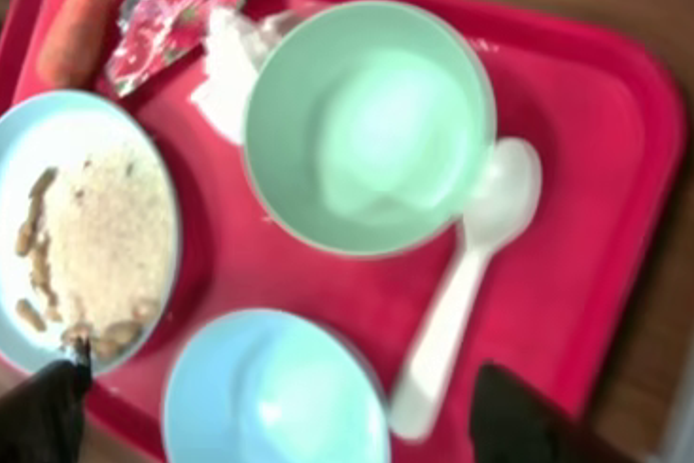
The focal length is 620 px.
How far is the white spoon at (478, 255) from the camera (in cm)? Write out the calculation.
Physical span ≈ 15.4 cm
Edge pixels: (395, 432), (530, 147)
Apparent span = √((530 - 395)² + (432 - 147)²) = 315 px
Depth = focal length × physical span / apparent span = 620 × 15.4 / 315 = 30.3 cm
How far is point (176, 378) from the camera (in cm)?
31.6
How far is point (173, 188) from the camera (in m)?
0.364
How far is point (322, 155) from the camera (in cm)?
33.6
